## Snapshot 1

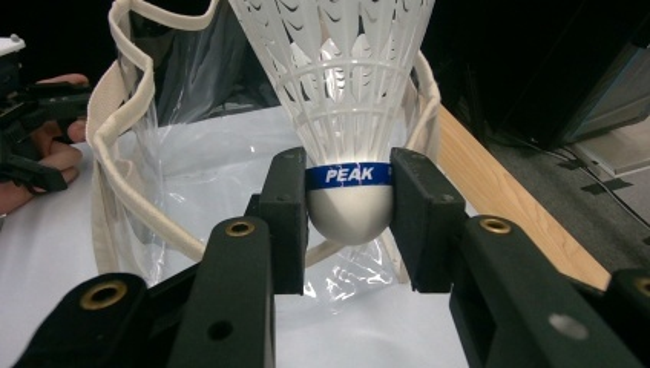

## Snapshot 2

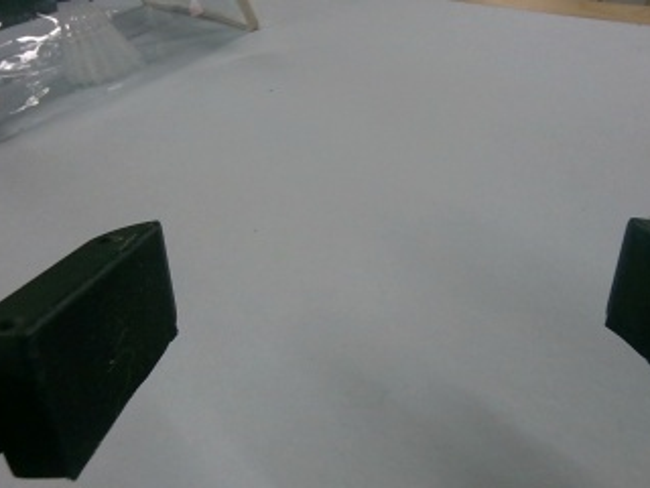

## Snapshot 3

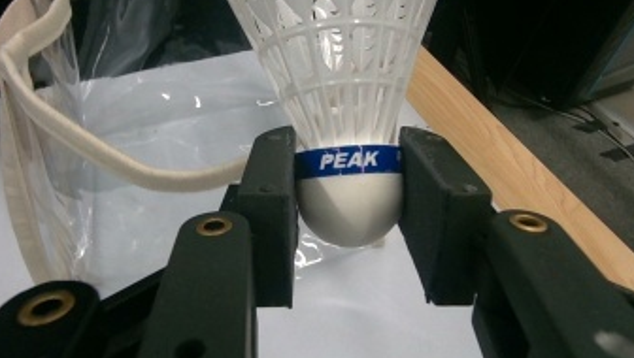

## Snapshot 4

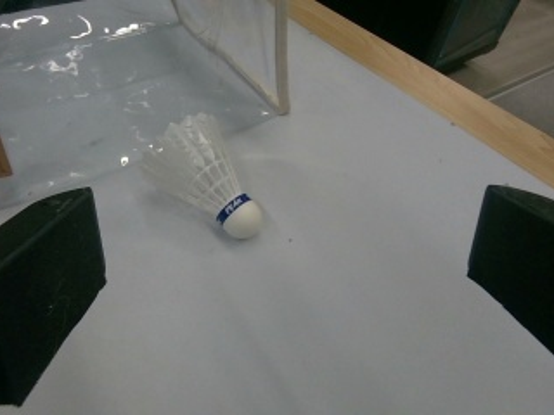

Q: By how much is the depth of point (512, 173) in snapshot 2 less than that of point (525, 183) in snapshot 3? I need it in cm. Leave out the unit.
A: 21.4
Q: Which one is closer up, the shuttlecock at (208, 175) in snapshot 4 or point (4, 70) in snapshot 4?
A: shuttlecock at (208, 175) in snapshot 4
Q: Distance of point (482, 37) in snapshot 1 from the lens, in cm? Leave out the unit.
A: 126.8
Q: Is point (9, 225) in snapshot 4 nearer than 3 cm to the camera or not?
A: no
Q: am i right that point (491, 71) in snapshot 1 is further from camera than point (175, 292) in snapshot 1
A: yes
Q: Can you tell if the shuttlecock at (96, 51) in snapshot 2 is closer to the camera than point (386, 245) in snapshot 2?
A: no
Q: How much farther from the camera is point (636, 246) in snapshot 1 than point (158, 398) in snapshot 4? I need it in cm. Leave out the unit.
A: 97.2
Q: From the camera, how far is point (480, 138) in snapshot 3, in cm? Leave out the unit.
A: 46.2
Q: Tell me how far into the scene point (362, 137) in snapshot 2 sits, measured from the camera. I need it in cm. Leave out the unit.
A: 25.3
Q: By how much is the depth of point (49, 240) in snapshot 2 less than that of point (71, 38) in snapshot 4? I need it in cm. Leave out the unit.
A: 15.1
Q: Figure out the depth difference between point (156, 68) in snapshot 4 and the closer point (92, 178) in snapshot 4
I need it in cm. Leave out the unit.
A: 10.0
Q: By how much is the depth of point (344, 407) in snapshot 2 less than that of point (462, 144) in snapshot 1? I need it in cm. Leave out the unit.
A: 34.8
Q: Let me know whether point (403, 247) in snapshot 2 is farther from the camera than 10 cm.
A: yes
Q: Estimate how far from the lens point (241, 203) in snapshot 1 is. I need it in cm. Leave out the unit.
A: 38.3
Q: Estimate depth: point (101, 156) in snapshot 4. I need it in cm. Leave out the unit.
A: 28.2
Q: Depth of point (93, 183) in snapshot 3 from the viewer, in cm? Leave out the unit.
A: 37.8
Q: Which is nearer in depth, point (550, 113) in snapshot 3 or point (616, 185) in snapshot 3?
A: point (616, 185) in snapshot 3
